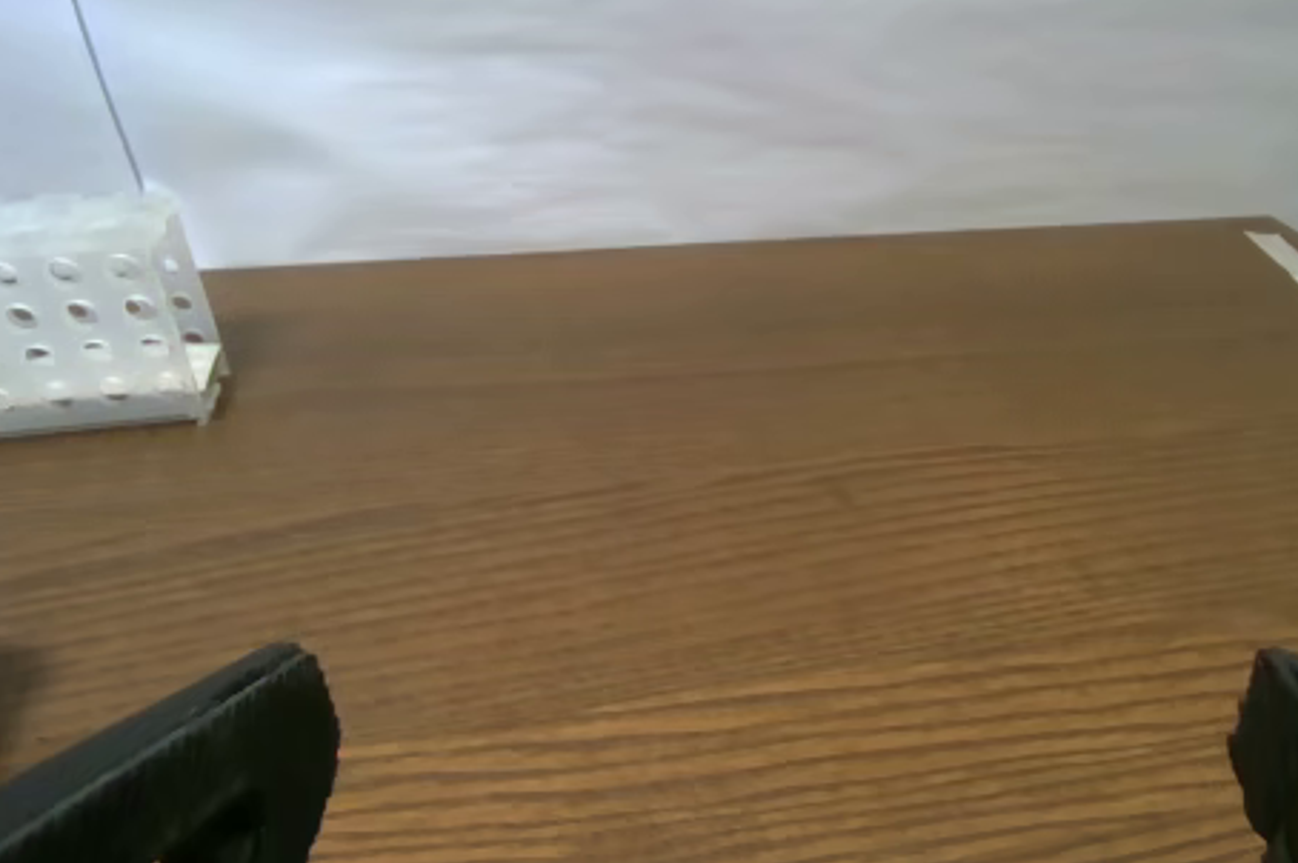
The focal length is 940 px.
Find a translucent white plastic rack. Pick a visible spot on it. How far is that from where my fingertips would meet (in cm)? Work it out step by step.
Where the fingertips would meet: at (791, 695), depth ≈ 9.8 cm
Translucent white plastic rack: at (47, 332), depth ≈ 38.2 cm
Ahead = object depth - fingertip depth = 38.2 - 9.8 = 28.4 cm
Right of the fingertips ≈ -30.6 cm
Down from the fingertips ≈ -6.4 cm
Total distance = √(ahead² + right² + down²) = √(28.4² + (-30.6)² + (-6.4)²) = 42.2 cm
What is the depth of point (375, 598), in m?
0.342
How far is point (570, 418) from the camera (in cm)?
44.6
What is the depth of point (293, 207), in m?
0.563
